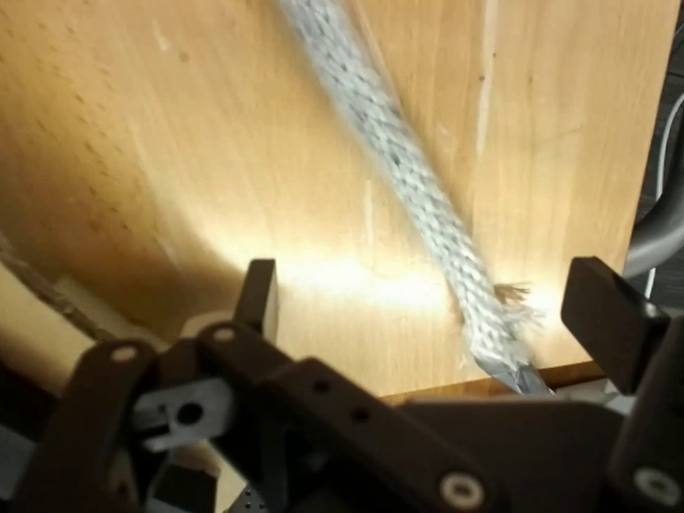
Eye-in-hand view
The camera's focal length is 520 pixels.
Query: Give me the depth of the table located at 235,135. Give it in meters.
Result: 0.193 m
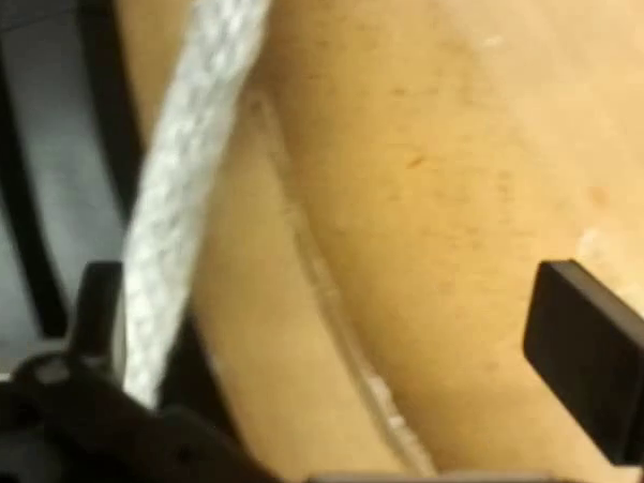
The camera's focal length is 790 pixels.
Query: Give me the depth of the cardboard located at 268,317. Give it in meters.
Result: 0.211 m
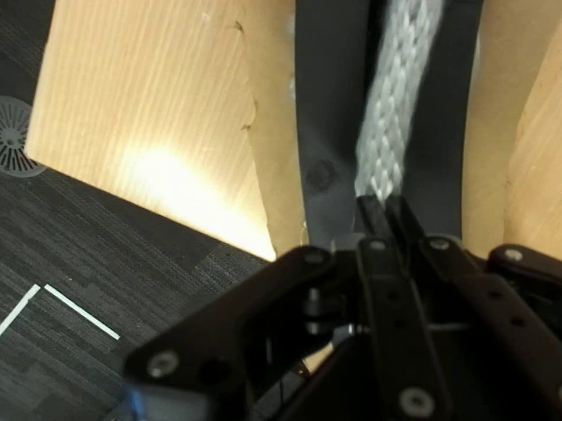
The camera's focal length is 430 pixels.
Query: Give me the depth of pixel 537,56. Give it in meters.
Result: 0.162 m
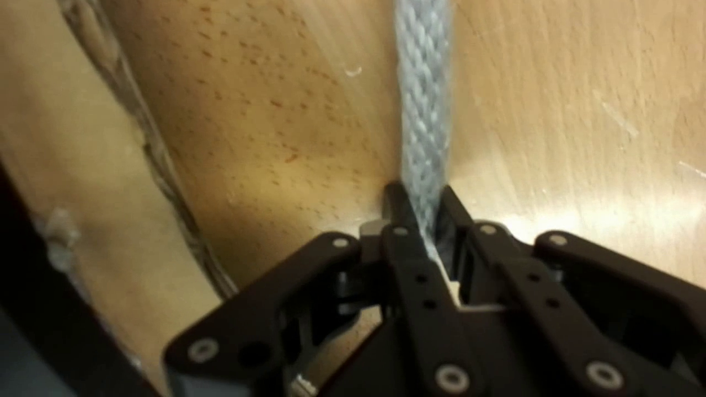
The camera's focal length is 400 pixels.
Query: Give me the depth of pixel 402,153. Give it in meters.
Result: 0.151 m
